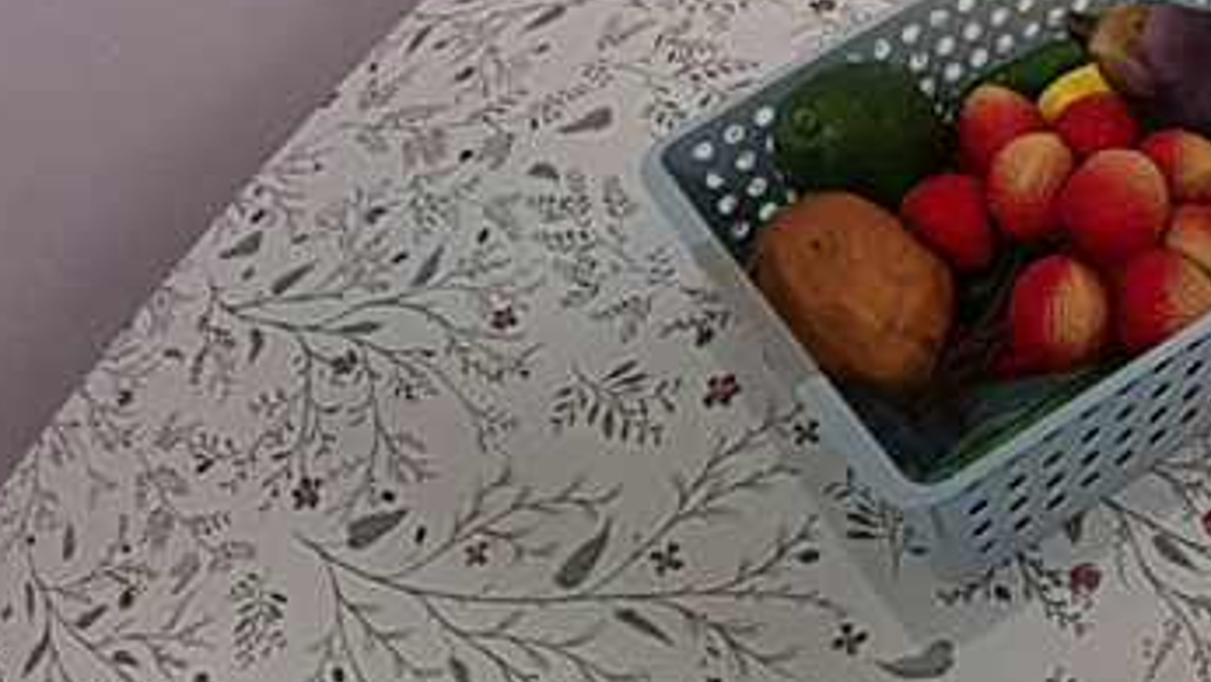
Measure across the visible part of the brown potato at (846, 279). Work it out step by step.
Actual size ≈ 7.8 cm
Edges: (782, 215), (933, 366)
Size in pixels = √((933 − 782)² + (366 − 215)²) = 214 px
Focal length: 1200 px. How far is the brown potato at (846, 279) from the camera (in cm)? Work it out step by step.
Depth = focal length × actual size / size in pixels = 1200 × 7.8 / 214 = 43.7 cm
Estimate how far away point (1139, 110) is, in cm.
42.1
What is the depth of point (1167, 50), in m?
0.403
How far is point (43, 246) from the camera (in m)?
0.667
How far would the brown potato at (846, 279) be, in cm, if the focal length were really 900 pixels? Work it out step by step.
Depth = focal length × actual size / size in pixels = 900 × 7.8 / 214 = 32.8 cm
